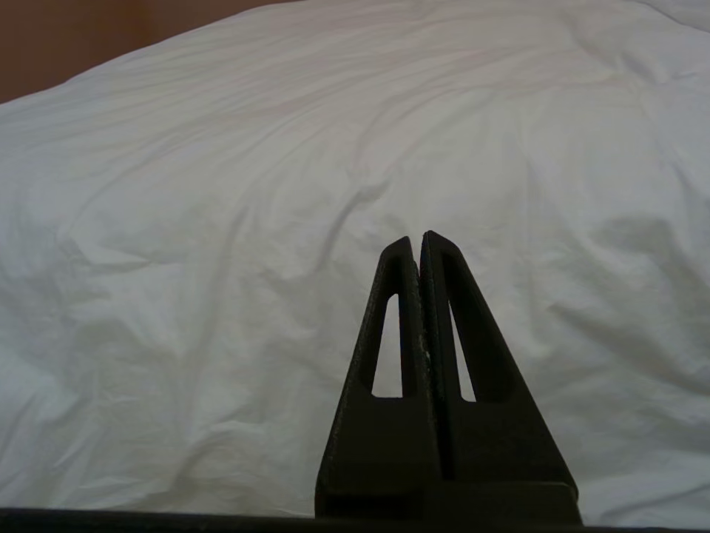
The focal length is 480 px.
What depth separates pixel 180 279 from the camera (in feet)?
1.528

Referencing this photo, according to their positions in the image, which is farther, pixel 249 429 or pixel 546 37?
pixel 546 37

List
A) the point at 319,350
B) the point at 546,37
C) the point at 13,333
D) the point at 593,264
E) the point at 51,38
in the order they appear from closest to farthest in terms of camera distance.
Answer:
the point at 593,264 < the point at 319,350 < the point at 13,333 < the point at 546,37 < the point at 51,38

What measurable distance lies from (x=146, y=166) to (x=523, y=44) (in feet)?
2.025

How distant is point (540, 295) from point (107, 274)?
40.8 centimetres

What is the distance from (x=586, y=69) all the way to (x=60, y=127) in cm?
69.3

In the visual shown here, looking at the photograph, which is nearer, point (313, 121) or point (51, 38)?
point (313, 121)

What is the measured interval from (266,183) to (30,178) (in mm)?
273

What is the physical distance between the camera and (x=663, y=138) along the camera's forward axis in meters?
0.438

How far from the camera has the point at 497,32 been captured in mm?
867

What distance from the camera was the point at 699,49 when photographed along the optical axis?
2.008 feet

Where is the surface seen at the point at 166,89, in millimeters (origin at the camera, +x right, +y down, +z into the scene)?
(-296, -278, 775)

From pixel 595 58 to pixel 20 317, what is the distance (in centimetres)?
78.1

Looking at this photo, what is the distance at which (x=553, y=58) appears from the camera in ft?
2.218

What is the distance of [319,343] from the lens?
458 millimetres

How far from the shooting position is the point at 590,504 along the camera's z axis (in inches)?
18.53

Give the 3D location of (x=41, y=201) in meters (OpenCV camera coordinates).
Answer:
(-0.324, -0.067, 0.512)

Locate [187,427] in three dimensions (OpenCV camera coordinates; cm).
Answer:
(-16.1, 15.6, 46.9)

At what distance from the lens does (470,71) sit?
0.649 meters

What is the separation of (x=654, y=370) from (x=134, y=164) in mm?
572

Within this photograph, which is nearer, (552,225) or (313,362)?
(552,225)

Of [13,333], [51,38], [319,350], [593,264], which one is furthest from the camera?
[51,38]

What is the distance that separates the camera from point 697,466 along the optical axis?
0.453m
